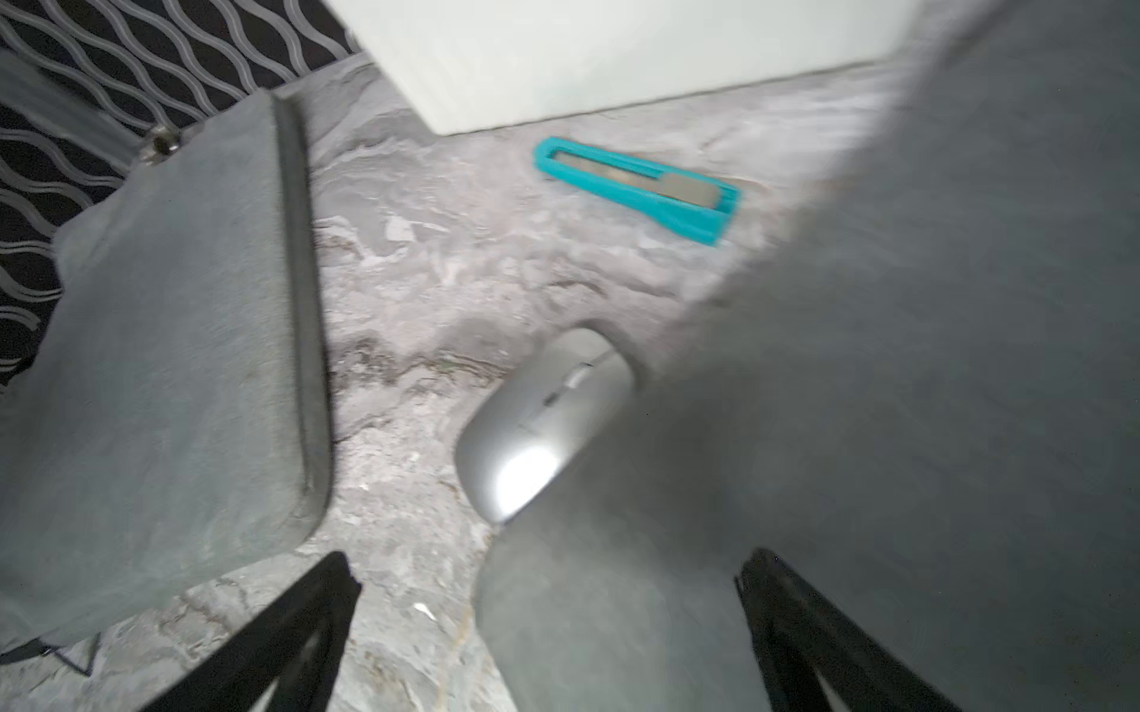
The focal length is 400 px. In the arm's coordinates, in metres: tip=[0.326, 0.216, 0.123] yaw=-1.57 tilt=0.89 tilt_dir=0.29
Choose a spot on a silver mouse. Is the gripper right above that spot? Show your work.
Silver mouse: at (567, 389)
Going straight down, the gripper lands at: (624, 558)
Gap right in the image: about -0.026 m
Gap up in the image: about 0.070 m
Image right, in the arm's axes = (cos(yaw), sin(yaw)) = (cos(-1.57), sin(-1.57)) = (0.001, -1.000)
Image up, in the arm's axes = (-sin(yaw), cos(yaw)) = (1.000, 0.001)
Move = gap right * image right + gap up * image up = -0.026 * (0.001, -1.000) + 0.070 * (1.000, 0.001) = (0.070, 0.026) m
New position = tip + move = (0.326, 0.216) + (0.070, 0.026) = (0.396, 0.242) m
Distance to move = sqrt(0.070^2 + 0.026^2) = 0.075 m
Lined up (within 0.02 m)? 0.075 >= 0.02, so no
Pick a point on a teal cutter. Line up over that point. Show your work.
Teal cutter: at (690, 201)
Going straight down, the gripper lands at: (624, 558)
Gap right in the image: about 0.044 m
Gap up in the image: about 0.165 m
Image right, in the arm's axes = (cos(yaw), sin(yaw)) = (cos(-1.57), sin(-1.57)) = (0.001, -1.000)
Image up, in the arm's axes = (-sin(yaw), cos(yaw)) = (1.000, 0.001)
Move = gap right * image right + gap up * image up = 0.044 * (0.001, -1.000) + 0.165 * (1.000, 0.001) = (0.165, -0.044) m
New position = tip + move = (0.326, 0.216) + (0.165, -0.044) = (0.491, 0.172) m
Distance to move = sqrt(0.165^2 + (-0.044)^2) = 0.171 m
Lined up before moving (within 0.02 m)? 0.171 >= 0.02, so no
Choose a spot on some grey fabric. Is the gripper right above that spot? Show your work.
Grey fabric: at (164, 434)
Going straight down, the gripper lands at: (624, 558)
Gap right in the image: about -0.333 m
Gap up in the image: about 0.067 m
Image right, in the arm's axes = (cos(yaw), sin(yaw)) = (cos(-1.57), sin(-1.57)) = (0.001, -1.000)
Image up, in the arm's axes = (-sin(yaw), cos(yaw)) = (1.000, 0.001)
Move = gap right * image right + gap up * image up = -0.333 * (0.001, -1.000) + 0.067 * (1.000, 0.001) = (0.067, 0.333) m
New position = tip + move = (0.326, 0.216) + (0.067, 0.333) = (0.393, 0.549) m
Distance to move = sqrt(0.067^2 + 0.333^2) = 0.340 m
Lined up (within 0.02 m)? 0.340 >= 0.02, so no
